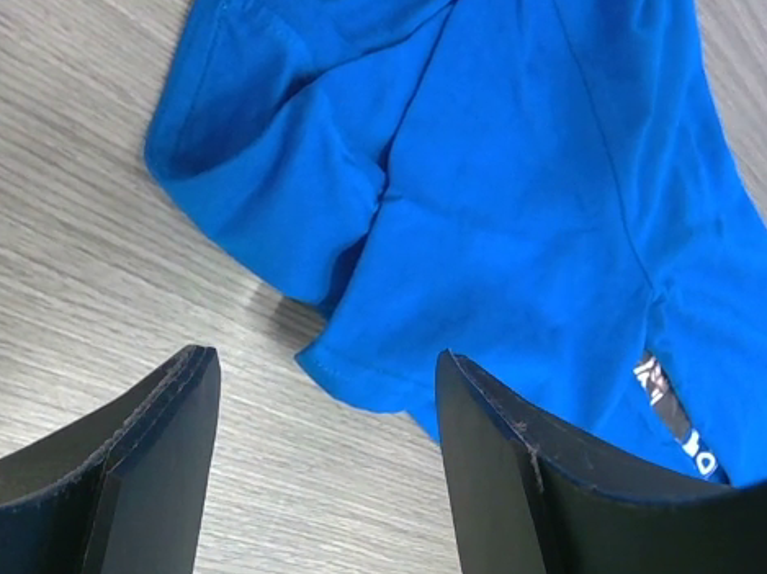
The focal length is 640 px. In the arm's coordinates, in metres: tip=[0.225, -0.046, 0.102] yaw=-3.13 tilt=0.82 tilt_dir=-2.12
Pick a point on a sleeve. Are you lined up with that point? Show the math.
Sleeve: at (249, 152)
Where the gripper would land if lowered straight down: (199, 292)
Offset right in the picture ≈ 0.011 m
Offset up in the picture ≈ 0.048 m
Picture right, in the arm's axes = (cos(yaw), sin(yaw)) = (cos(-3.13), sin(-3.13)) = (-1.000, -0.012)
Picture up, in the arm's axes = (-sin(yaw), cos(yaw)) = (0.012, -1.000)
Move = offset right × picture right + offset up × picture up = 0.011 × (-1.000, -0.012) + 0.048 × (0.012, -1.000) = (-0.010, -0.048) m
New position = tip + move = (0.225, -0.046) + (-0.010, -0.048) = (0.215, -0.094) m
Length of the move = √((-0.010)² + (-0.048)²) = 0.049 m
Lined up (within 0.02 m)? 0.049 ≥ 0.02, so no
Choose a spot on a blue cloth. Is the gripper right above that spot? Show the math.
Blue cloth: at (478, 164)
Where the gripper would land if lowered straight down: (199, 292)
Offset right in the picture ≈ 0.121 m
Offset up in the picture ≈ 0.043 m
Picture right, in the arm's axes = (cos(yaw), sin(yaw)) = (cos(-3.13), sin(-3.13)) = (-1.000, -0.012)
Picture up, in the arm's axes = (-sin(yaw), cos(yaw)) = (0.012, -1.000)
Move = offset right × picture right + offset up × picture up = 0.121 × (-1.000, -0.012) + 0.043 × (0.012, -1.000) = (-0.120, -0.044) m
New position = tip + move = (0.225, -0.046) + (-0.120, -0.044) = (0.105, -0.090) m
Length of the move = √((-0.120)² + (-0.044)²) = 0.128 m
Lined up (within 0.02 m)? 0.128 ≥ 0.02, so no
